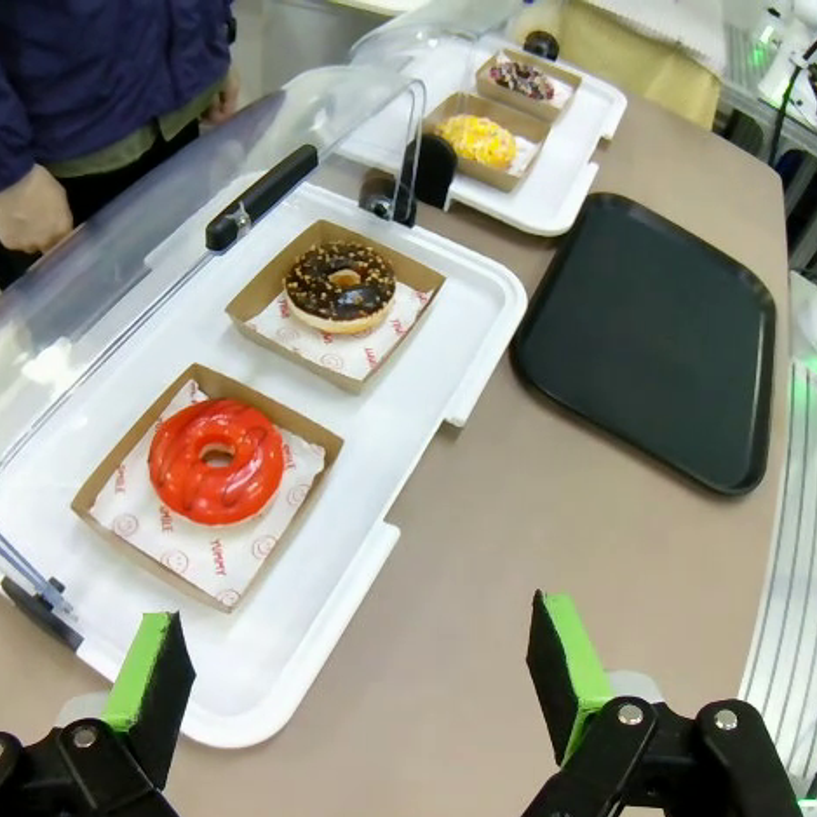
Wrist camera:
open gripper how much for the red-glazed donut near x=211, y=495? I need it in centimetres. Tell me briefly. Around 9.1 cm, I'd say.
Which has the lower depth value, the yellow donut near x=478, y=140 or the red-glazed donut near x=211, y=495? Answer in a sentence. The closer one is the red-glazed donut.
